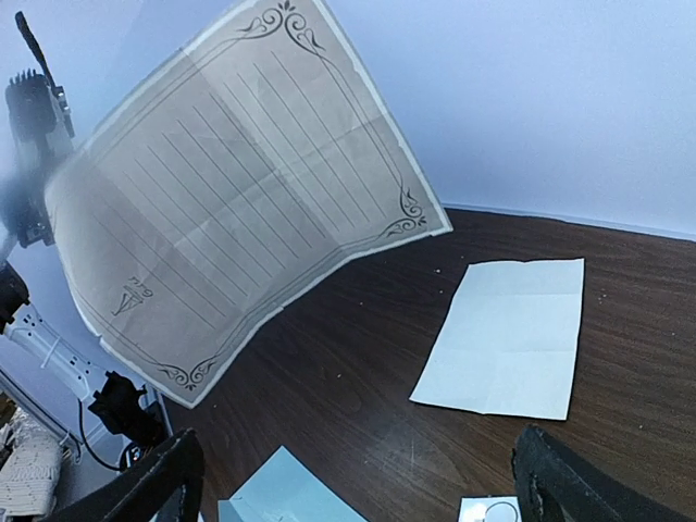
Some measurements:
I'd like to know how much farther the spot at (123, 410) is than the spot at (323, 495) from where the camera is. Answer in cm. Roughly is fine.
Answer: 14 centimetres
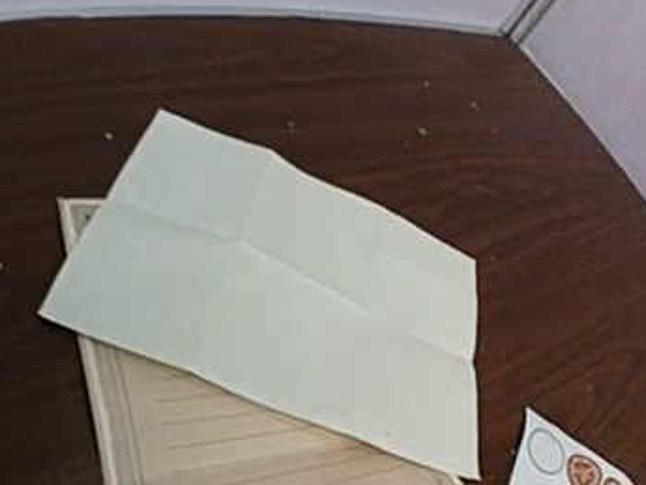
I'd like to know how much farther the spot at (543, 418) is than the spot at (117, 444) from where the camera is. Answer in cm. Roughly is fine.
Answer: 14 centimetres
